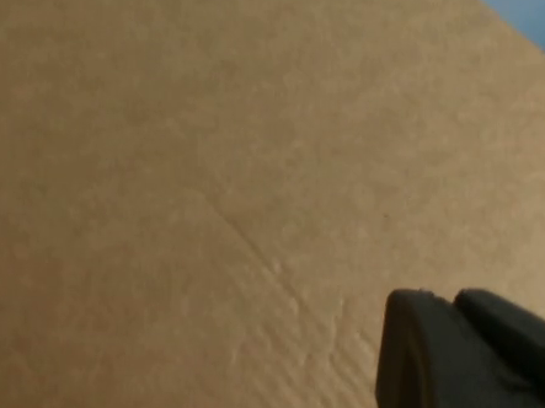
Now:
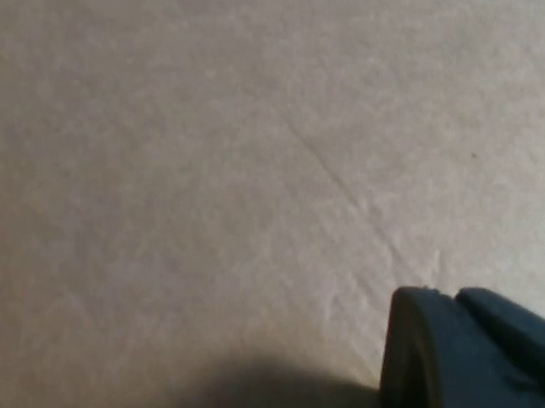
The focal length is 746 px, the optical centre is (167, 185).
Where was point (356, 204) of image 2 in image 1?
[269, 267]
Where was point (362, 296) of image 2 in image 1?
[267, 342]
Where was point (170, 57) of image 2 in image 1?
[112, 161]
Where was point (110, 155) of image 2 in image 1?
[56, 244]
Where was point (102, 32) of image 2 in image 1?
[56, 148]
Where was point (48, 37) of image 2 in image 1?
[12, 157]
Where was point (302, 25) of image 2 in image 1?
[232, 121]
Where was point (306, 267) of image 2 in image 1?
[219, 321]
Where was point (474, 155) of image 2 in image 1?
[388, 216]
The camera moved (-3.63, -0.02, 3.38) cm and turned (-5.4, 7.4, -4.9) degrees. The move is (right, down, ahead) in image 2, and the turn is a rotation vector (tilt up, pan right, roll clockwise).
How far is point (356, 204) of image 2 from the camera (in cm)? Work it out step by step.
Same point in image 1: (269, 267)
Lens distortion: small
Without the rotation = (269, 267) rotated by (5.4, -7.4, 4.9) degrees = (167, 200)
Disparity in x = 167 − 356 = -189 px
Pixels from centre = 167 − 167 = 0 px
Depth = (focal length × move right − pixels from centre × move ahead) / disparity = (746 × (-3.63) − 0 × 3.38) / (-189) = (-2707.98 − 0) / (-189) = -2707.98 / (-189) = 14.3 cm
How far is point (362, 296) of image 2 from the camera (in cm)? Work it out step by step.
Same point in image 1: (267, 342)
Lens distortion: small
Without the rotation = (267, 342) rotated by (5.4, -7.4, 4.9) degrees = (159, 273)
Disparity in x = 159 − 362 = -203 px
Pixels from centre = 159 − 167 = -8 px
Depth = (focal length × move right − pixels from centre × move ahead) / disparity = (746 × (-3.63) − (-8) × 3.38) / (-203) = (-2707.98 − (-27.04)) / (-203) = -2680.94 / (-203) = 13.2 cm
